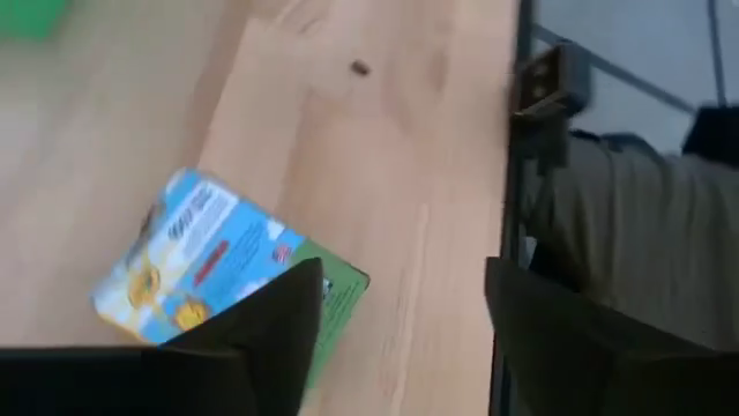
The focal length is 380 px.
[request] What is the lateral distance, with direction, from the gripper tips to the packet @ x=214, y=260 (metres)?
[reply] 0.083 m left
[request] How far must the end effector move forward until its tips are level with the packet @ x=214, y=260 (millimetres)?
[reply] 55 mm
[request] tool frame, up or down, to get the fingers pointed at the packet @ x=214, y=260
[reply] down
